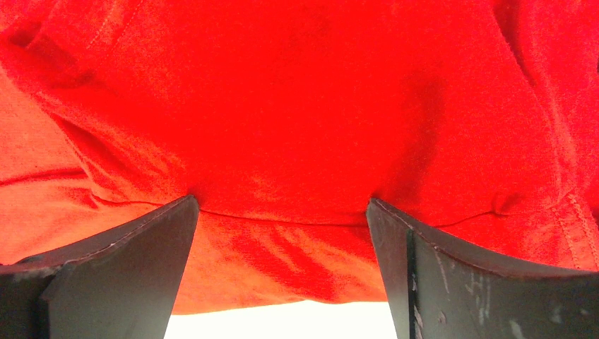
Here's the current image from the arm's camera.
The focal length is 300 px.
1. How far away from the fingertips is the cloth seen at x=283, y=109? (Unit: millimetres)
49 millimetres
